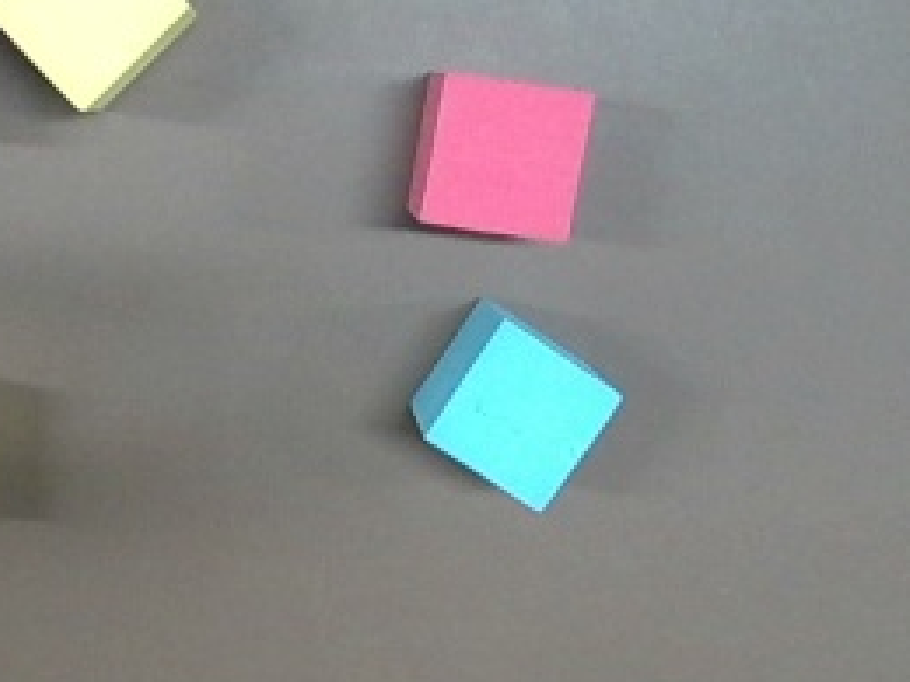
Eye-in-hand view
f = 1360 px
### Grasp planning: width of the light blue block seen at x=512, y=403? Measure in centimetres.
~6.8 cm

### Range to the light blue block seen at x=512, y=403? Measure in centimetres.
~54.2 cm

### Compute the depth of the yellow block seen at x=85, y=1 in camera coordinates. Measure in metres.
~0.514 m

